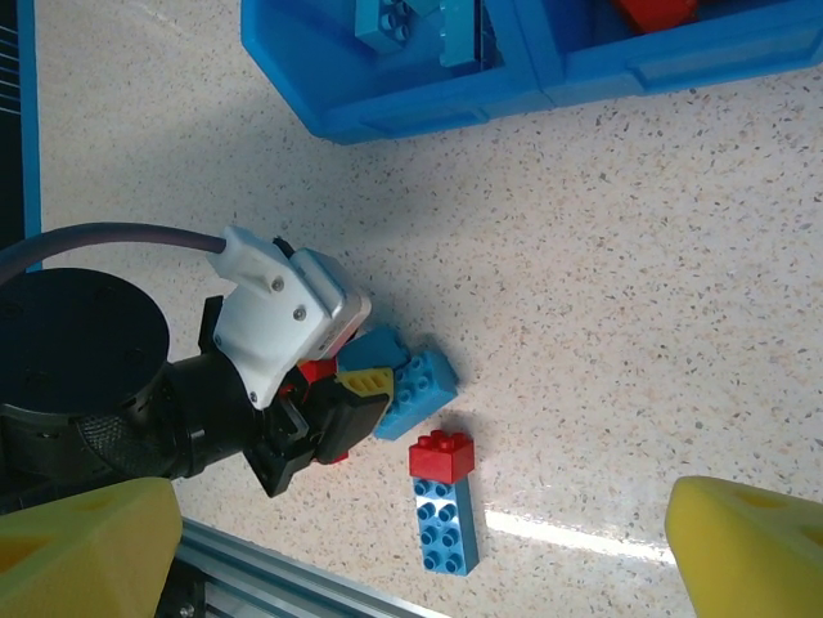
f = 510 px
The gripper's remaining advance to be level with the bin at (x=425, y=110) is 23.9 centimetres.
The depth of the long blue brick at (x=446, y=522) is 32.1 centimetres.
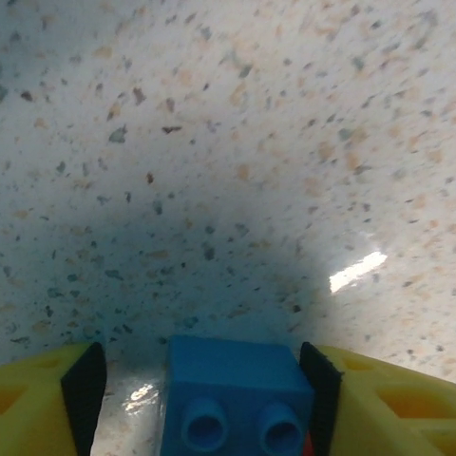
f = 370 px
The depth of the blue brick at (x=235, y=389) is 7.8 centimetres.
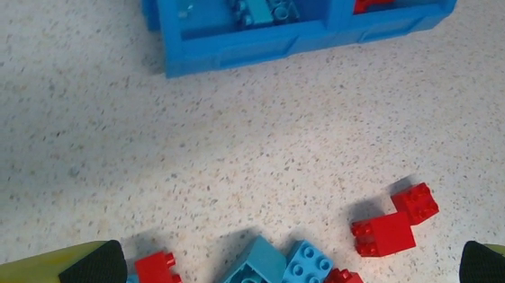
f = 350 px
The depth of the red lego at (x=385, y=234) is 29.4 centimetres.
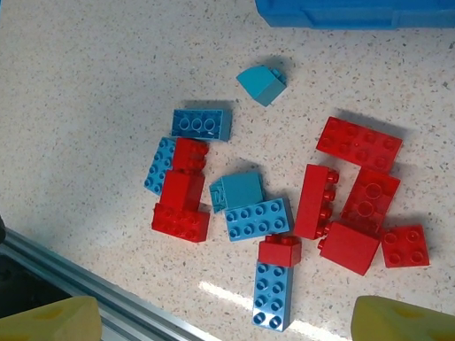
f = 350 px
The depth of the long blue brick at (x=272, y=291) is 32.2 centimetres.
